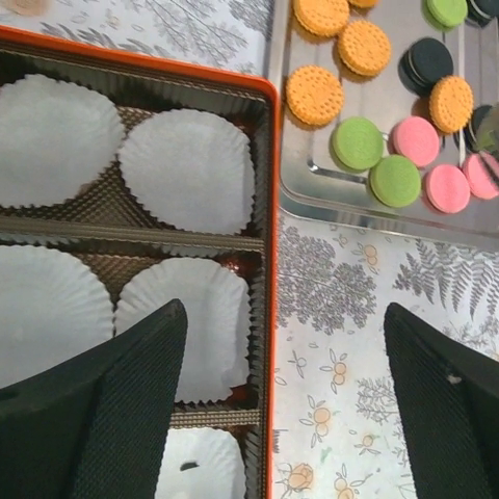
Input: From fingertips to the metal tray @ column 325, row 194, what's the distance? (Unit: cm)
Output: 22.0
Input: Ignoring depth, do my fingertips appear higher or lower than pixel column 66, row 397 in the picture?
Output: higher
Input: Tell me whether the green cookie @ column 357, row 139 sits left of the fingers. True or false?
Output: false
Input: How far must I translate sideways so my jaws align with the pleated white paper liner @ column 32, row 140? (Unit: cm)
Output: left: 16.2
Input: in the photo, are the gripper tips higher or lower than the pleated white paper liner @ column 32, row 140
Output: lower
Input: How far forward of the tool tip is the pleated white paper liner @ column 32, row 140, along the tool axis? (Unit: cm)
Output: 15.1
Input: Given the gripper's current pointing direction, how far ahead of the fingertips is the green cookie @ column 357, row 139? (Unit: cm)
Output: 22.4
